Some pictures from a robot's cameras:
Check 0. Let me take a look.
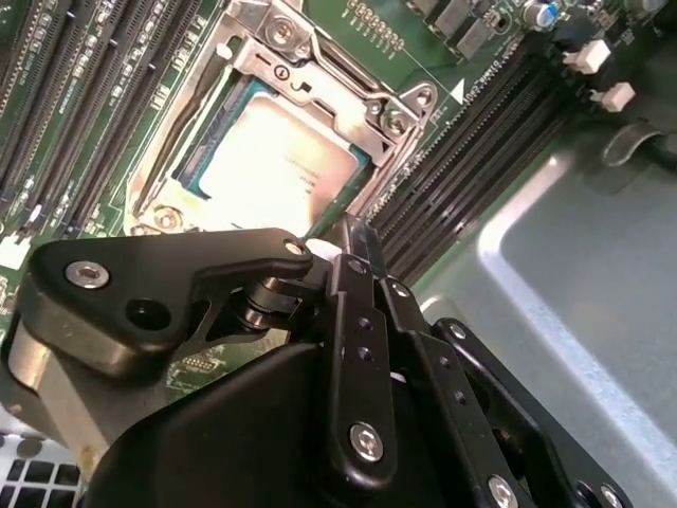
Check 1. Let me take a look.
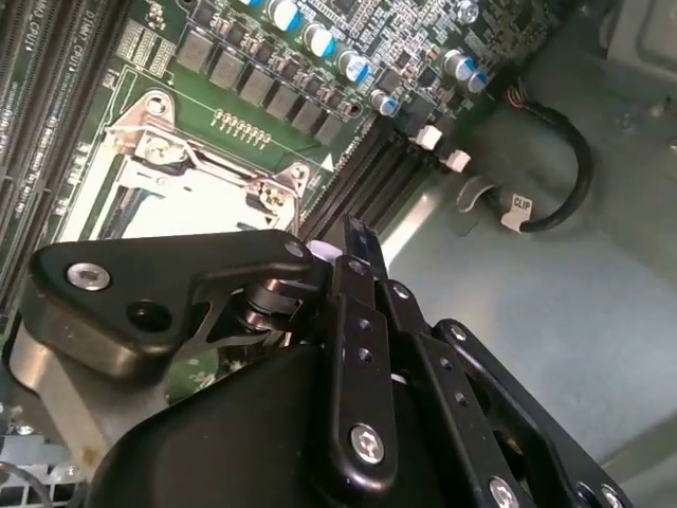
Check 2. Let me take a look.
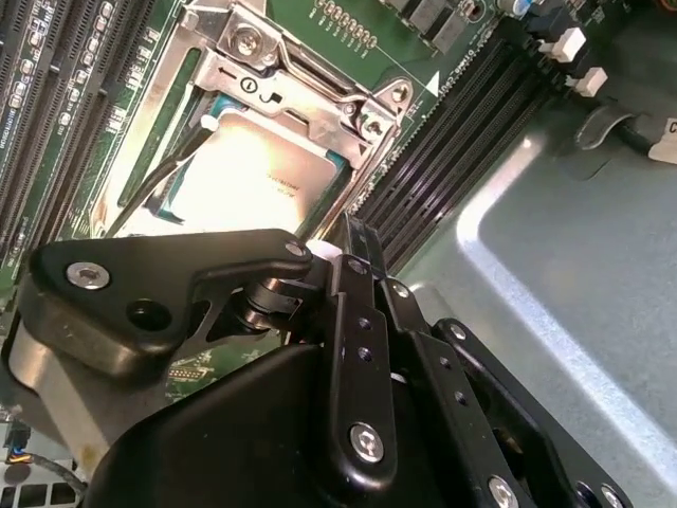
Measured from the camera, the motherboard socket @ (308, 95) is 121 millimetres away.
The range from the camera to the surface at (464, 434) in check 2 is 72 millimetres.
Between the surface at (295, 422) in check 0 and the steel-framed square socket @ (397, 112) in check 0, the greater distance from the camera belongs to the steel-framed square socket @ (397, 112) in check 0.
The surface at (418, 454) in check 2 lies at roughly 72 millimetres from the camera.
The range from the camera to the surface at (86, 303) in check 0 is 62 millimetres.
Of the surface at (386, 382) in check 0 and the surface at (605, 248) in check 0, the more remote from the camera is the surface at (605, 248) in check 0.
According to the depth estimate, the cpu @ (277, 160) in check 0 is 135 millimetres from the camera.
